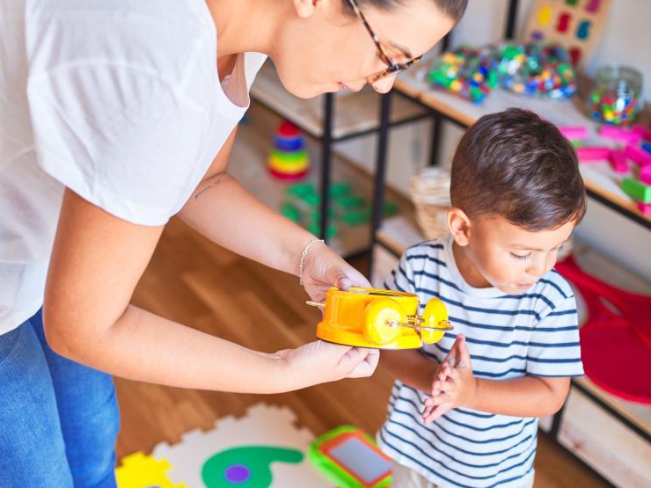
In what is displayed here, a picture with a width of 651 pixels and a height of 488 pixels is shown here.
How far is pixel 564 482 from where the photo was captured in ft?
5.89

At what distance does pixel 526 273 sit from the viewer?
1.15m

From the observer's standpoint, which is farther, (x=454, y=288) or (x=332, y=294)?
(x=454, y=288)

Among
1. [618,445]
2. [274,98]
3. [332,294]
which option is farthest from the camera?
[274,98]

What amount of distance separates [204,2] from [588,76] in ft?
4.84

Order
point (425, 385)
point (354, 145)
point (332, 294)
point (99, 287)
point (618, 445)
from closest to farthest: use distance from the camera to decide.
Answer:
point (99, 287) < point (332, 294) < point (425, 385) < point (618, 445) < point (354, 145)

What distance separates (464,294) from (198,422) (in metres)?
0.95

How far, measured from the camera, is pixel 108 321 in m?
0.78

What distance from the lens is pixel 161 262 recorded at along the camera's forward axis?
2532 millimetres

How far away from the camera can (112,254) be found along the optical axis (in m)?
0.74

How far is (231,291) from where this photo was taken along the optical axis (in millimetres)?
2397

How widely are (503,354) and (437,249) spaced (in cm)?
19

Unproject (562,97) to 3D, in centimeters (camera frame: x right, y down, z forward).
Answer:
(54, -34, 189)

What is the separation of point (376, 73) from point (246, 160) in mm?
2194

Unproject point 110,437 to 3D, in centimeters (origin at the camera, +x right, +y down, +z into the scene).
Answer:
(-33, 30, 129)

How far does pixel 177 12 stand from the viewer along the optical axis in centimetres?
73

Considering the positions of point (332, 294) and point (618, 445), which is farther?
point (618, 445)

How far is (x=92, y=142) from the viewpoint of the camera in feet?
2.35

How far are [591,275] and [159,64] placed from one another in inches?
58.4

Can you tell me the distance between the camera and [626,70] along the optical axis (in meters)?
1.86

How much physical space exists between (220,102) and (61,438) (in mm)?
571

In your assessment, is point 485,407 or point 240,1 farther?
point 485,407

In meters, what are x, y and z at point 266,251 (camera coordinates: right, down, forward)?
(-0.08, 0.01, 1.15)
